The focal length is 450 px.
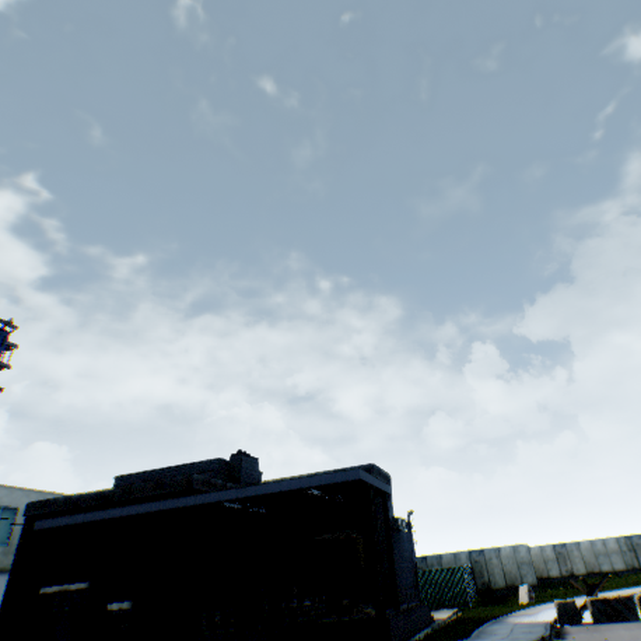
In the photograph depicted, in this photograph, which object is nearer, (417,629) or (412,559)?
(417,629)

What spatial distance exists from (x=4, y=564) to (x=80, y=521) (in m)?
17.0

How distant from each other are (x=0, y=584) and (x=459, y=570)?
3111 cm

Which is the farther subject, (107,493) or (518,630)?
(107,493)

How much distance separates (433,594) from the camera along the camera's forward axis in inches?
1281

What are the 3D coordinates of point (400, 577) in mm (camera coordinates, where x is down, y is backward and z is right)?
(13261, -24251, 4459)

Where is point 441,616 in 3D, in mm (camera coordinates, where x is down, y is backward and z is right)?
(16822, -26612, 7225)

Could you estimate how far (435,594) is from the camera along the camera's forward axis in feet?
107

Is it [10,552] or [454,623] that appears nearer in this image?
[454,623]

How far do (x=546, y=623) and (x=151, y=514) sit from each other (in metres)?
18.0

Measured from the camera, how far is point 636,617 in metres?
18.2

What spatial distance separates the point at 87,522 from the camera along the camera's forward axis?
78.1 feet

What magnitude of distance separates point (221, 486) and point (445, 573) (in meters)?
18.7

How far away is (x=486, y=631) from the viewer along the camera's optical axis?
18484 millimetres

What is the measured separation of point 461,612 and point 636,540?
26.1 meters

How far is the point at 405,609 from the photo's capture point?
19628mm

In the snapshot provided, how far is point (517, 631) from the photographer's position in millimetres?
17467

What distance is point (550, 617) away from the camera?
66.3 ft

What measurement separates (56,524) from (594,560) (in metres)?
47.1

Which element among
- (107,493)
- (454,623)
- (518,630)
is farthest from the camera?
(107,493)

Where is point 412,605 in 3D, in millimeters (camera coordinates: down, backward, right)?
(12828, -21194, 4398)

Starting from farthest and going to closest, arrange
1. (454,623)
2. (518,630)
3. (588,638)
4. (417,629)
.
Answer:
(454,623), (417,629), (518,630), (588,638)

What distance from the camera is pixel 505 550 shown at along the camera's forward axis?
37.1 metres
